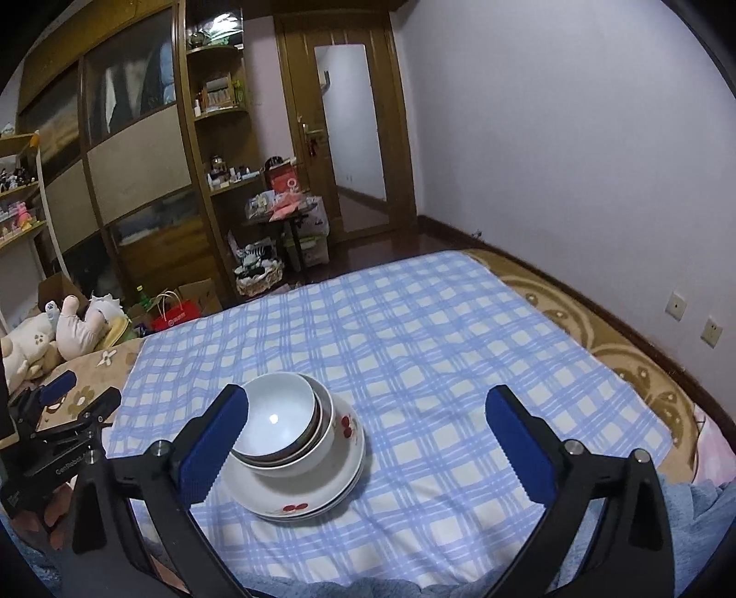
From where the picture was taken, the spot at pixel (326, 83) is about 1.66 metres away.
Out of the spot at pixel (241, 201) and the spot at pixel (327, 525), closest to the camera is the spot at pixel (327, 525).
The distance from the camera to the spot at pixel (412, 80) is 1.69 metres.
In the real scene, the spot at pixel (327, 525) and the spot at pixel (241, 201) are separated by 1.70 metres, point to point.
Behind the spot at pixel (324, 239), at a greater camera distance, sits the spot at pixel (369, 175), by 0.32 metres.
From the lens, the spot at pixel (404, 167) is about 2.13 metres away.
